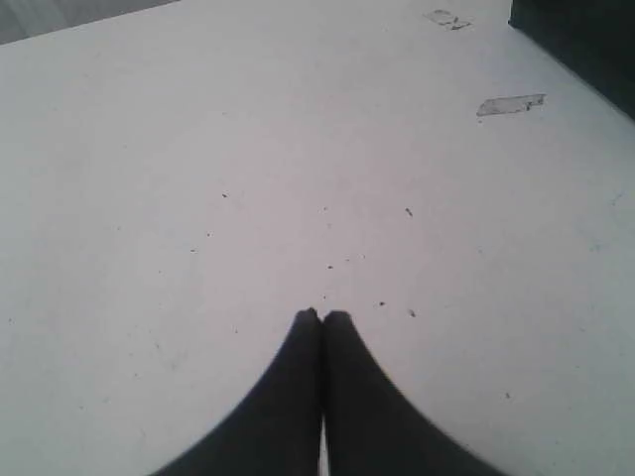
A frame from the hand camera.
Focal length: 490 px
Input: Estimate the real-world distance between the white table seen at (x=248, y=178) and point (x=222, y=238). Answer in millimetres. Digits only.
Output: 62
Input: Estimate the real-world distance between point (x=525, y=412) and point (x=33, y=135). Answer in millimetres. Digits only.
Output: 463
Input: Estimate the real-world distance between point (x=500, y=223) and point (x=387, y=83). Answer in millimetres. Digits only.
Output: 190
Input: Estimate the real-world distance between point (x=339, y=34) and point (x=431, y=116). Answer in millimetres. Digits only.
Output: 183
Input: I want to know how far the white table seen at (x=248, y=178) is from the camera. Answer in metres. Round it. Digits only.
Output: 0.37
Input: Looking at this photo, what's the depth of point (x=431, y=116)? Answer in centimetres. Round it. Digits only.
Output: 39
